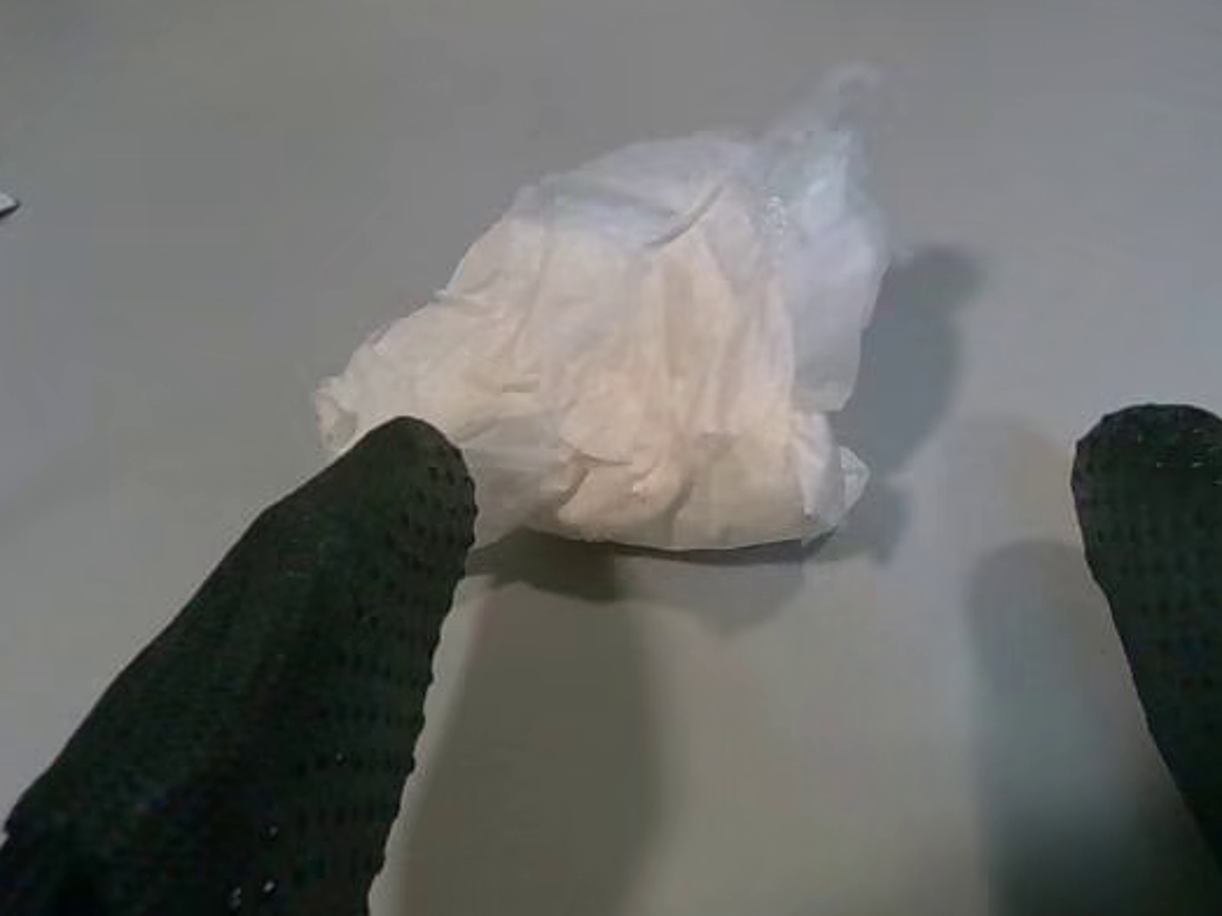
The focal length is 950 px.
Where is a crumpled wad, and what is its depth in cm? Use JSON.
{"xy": [641, 368], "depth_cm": 10.8}
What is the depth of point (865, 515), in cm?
12.6
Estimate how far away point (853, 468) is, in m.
0.11
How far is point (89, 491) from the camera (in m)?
0.15
